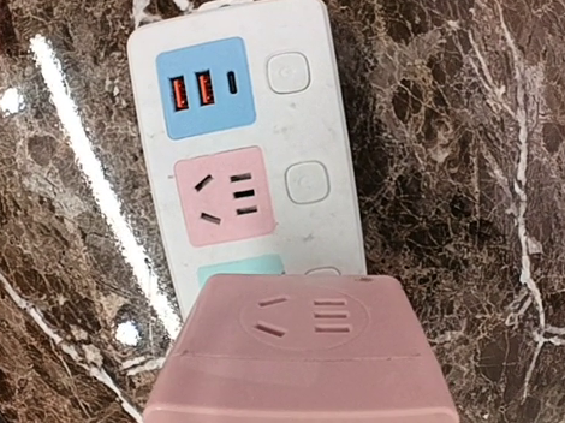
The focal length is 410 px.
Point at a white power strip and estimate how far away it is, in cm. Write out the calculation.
Pixel: (237, 89)
Edges: (147, 167), (346, 131)
Size in the image = sqrt((346 - 147)^2 + (167 - 131)^2) = 202 px
True size ≈ 7.6 cm
Depth = focal length * true size / size in the image = 410 * 7.6 / 202 = 15.4 cm
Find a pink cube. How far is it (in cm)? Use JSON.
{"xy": [302, 406], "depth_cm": 6.7}
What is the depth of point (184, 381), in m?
0.072
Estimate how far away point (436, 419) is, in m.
0.065
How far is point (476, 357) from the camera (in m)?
0.210
